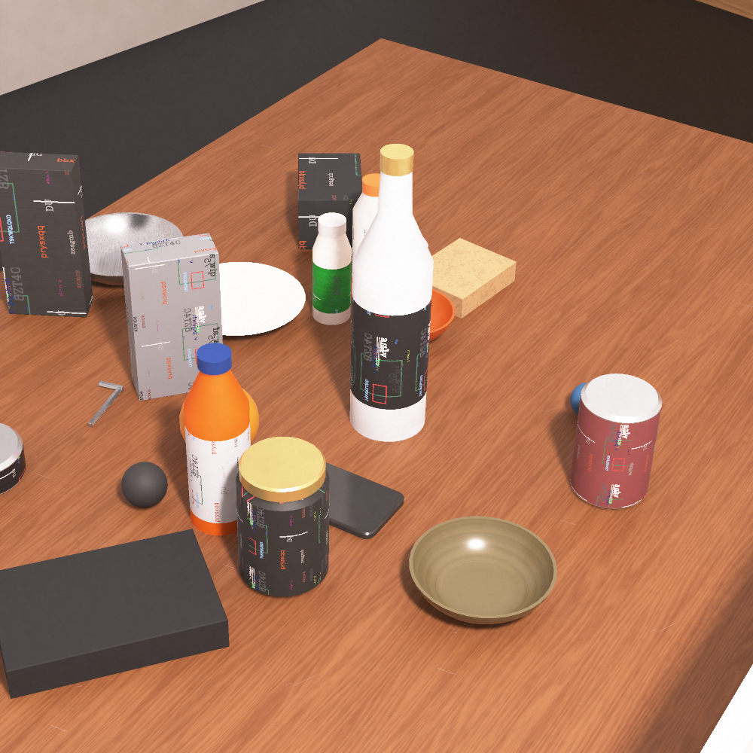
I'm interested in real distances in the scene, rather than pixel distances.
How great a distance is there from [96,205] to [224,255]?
2013mm

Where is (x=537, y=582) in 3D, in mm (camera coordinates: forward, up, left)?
(1319, -180, -141)

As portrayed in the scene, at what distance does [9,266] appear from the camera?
5.329 feet

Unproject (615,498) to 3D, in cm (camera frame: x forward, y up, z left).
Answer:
(140.8, -11.4, -22.3)

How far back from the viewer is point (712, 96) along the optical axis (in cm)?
428.5

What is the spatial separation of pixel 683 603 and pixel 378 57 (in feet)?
3.814

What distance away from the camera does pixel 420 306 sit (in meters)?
1.414

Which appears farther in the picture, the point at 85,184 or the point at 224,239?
the point at 85,184

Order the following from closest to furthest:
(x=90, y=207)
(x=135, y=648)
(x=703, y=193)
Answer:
(x=135, y=648) → (x=703, y=193) → (x=90, y=207)

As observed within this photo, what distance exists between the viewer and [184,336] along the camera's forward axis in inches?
59.46

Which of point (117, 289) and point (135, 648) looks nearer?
point (135, 648)

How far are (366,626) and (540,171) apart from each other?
85.2 cm

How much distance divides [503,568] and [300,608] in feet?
0.608

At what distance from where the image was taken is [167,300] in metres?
1.479

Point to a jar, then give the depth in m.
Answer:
(282,516), 1.254 m

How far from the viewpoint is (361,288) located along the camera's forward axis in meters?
1.406

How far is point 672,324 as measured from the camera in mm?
1677

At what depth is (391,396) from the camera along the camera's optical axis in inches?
57.56
